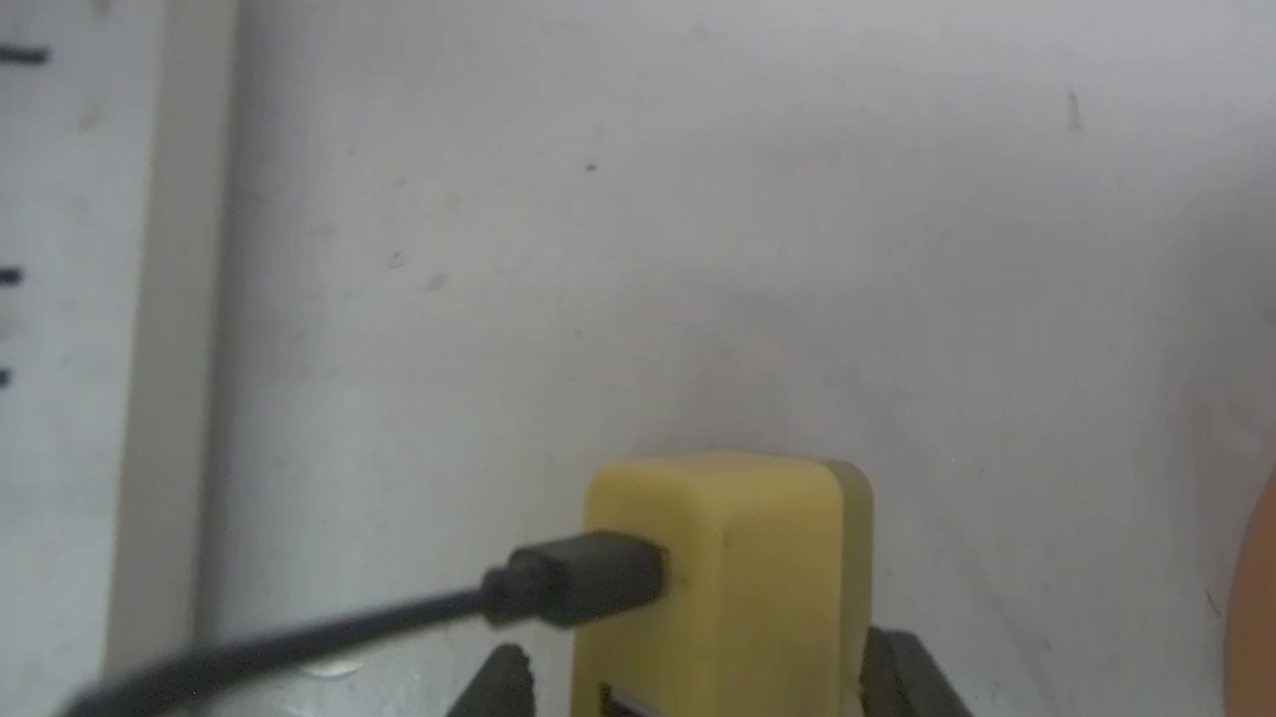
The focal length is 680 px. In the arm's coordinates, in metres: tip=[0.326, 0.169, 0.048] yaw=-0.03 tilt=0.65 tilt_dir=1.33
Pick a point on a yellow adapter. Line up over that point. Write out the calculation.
Yellow adapter: at (724, 589)
Where the gripper would land: (655, 657)
Error right in the image ≈ 0.009 m
Error up in the image ≈ 0.009 m
Image right, in the arm's axes = (cos(yaw), sin(yaw)) = (cos(-0.03), sin(-0.03)) = (1.000, -0.030)
Image up, in the arm's axes = (-sin(yaw), cos(yaw)) = (0.030, 1.000)
Move = error right × image right + error up × image up = 0.009 × (1.000, -0.030) + 0.009 × (0.030, 1.000) = (0.009, 0.009) m
New position = tip + move = (0.326, 0.169) + (0.009, 0.009) = (0.335, 0.178) m
Distance to move = √(0.009² + 0.009²) = 0.013 m
Lined up to begin with (within 0.02 m)? 0.013 < 0.02, so yes
